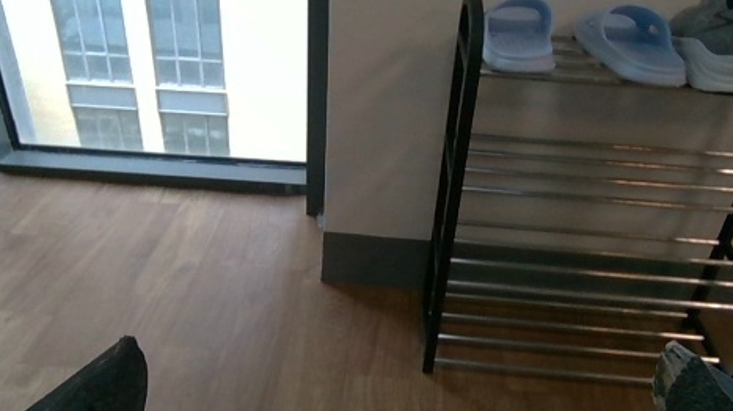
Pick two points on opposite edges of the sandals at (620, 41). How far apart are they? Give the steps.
Actual span ≈ 11.6 cm
Edges: (576, 36), (675, 49)
Apparent span = sqrt((675 - 576)^2 + (49 - 36)^2) = 100 px
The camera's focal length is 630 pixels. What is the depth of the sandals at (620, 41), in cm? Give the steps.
Distance = focal length * actual span / apparent span = 630 * 11.6 / 100 = 73.1 cm
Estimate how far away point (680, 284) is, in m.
1.079
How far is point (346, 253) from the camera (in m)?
1.118
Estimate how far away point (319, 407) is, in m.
0.894
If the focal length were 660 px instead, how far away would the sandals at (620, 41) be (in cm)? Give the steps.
Distance = focal length * actual span / apparent span = 660 * 11.6 / 100 = 76.6 cm
